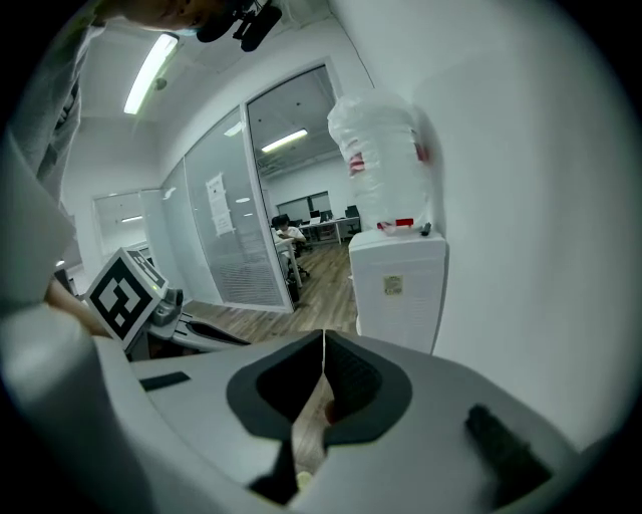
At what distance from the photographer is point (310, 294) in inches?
78.40

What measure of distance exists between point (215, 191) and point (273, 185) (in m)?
3.57

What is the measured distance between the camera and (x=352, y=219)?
409.1 centimetres

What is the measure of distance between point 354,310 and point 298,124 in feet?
11.51

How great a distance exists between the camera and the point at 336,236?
4.72 metres

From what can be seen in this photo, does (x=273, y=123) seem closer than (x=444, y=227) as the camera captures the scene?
No

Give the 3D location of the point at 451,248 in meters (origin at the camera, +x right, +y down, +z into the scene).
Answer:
(0.337, -0.028, 0.332)

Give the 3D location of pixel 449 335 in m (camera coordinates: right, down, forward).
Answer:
(0.371, 0.227, 0.343)

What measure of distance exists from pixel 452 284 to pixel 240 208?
5.708 ft

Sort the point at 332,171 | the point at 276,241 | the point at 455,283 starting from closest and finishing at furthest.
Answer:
1. the point at 455,283
2. the point at 276,241
3. the point at 332,171

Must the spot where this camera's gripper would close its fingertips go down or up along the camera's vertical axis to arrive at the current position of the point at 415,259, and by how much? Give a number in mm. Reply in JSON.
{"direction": "up", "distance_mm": 52}

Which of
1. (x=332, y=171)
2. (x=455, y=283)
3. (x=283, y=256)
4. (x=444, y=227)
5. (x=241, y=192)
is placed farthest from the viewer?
(x=332, y=171)

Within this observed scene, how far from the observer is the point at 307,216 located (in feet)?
15.36

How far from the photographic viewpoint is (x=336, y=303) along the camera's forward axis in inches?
65.90

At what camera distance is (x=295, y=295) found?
6.068 ft

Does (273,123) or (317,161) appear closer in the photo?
(273,123)

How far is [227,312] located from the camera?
1880 mm

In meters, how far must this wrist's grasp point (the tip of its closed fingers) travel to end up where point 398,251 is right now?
0.36

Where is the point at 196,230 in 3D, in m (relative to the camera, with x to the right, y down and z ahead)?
(-1.831, -0.410, 1.776)

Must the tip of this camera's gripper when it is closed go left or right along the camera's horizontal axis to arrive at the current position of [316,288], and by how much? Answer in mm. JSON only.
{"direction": "left", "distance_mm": 102}

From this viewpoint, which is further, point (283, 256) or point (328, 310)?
point (283, 256)

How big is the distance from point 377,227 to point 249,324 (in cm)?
171.7

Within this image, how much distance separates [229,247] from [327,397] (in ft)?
5.79

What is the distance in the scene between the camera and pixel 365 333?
51.9 cm

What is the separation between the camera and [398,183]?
36.9 cm

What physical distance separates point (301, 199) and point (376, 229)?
448.5 centimetres

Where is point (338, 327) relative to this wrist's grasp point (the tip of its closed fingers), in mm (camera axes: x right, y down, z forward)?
(136, 561, 1177)
